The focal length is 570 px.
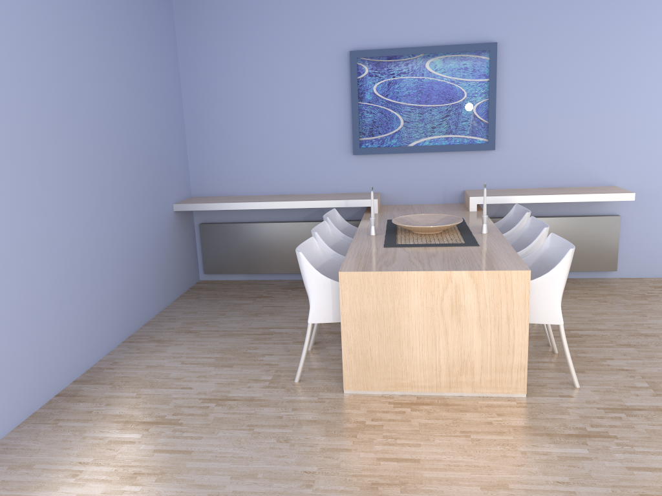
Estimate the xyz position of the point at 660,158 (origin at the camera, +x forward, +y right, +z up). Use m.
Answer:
(4.94, 2.84, 0.77)

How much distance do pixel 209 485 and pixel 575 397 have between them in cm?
196

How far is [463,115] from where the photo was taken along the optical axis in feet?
16.4

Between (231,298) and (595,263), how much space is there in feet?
10.7

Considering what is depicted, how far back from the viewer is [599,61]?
4831 mm

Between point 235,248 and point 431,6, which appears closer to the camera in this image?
point 431,6

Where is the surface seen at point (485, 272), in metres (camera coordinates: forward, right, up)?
(3.00, 0.81, -0.13)

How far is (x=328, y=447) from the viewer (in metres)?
2.74

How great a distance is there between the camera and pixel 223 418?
3042 mm

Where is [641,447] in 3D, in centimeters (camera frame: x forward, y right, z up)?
(262, 142, -91)

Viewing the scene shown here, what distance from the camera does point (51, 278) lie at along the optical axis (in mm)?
3369

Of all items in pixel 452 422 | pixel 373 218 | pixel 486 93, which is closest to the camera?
pixel 452 422

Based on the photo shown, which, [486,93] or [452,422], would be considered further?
[486,93]

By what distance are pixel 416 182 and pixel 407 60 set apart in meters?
1.07

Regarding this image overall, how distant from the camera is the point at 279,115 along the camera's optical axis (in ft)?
17.3

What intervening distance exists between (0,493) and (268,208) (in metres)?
3.43

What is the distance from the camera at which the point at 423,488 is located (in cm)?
240

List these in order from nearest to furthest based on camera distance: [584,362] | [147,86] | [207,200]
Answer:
1. [584,362]
2. [147,86]
3. [207,200]

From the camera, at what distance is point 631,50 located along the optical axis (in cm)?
478

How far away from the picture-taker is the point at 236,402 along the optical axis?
10.6ft

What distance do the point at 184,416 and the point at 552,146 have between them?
381 cm

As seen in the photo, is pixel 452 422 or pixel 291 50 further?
pixel 291 50

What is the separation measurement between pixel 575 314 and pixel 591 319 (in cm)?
13
